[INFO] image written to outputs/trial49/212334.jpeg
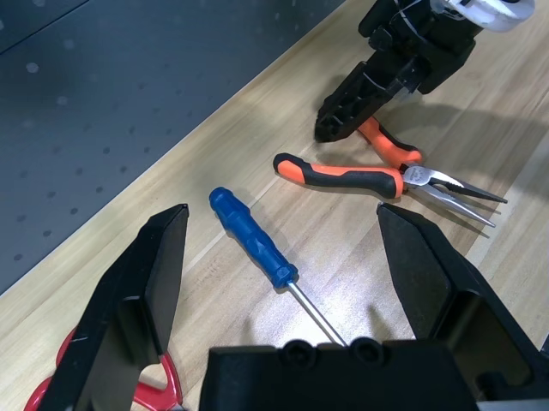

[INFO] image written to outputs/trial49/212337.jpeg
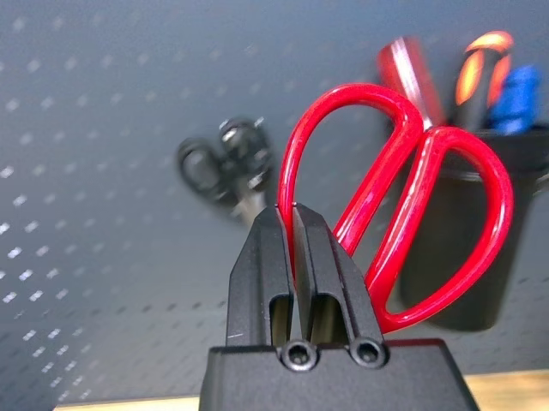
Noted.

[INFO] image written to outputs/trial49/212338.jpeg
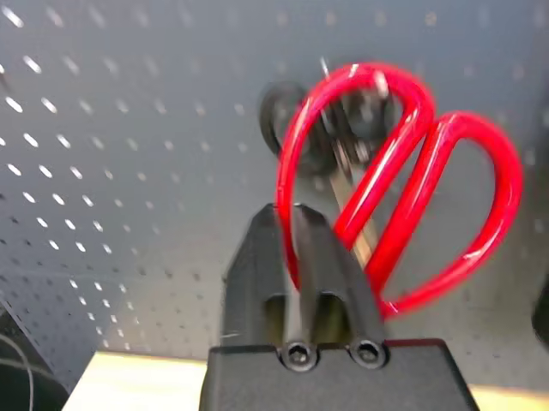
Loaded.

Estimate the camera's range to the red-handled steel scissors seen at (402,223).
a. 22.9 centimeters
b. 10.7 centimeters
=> b. 10.7 centimeters
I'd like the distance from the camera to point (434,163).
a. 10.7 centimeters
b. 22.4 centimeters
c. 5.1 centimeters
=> a. 10.7 centimeters
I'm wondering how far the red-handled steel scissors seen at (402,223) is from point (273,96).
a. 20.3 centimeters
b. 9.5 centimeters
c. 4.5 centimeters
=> b. 9.5 centimeters
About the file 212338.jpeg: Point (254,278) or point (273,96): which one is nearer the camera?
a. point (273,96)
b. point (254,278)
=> b. point (254,278)
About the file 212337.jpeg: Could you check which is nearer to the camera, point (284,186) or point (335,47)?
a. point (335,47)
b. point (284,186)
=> b. point (284,186)
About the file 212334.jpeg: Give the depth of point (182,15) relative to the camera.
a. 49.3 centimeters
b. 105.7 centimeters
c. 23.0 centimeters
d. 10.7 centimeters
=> c. 23.0 centimeters
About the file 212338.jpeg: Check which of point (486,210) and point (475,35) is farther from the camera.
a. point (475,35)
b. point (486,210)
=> b. point (486,210)
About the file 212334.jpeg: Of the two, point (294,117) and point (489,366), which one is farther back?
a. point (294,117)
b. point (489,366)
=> a. point (294,117)
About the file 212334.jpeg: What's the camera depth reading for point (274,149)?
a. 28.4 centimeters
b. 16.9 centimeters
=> a. 28.4 centimeters
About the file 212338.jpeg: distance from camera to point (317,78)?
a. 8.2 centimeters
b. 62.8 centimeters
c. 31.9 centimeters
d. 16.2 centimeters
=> d. 16.2 centimeters
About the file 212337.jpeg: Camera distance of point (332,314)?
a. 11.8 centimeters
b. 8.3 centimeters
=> b. 8.3 centimeters
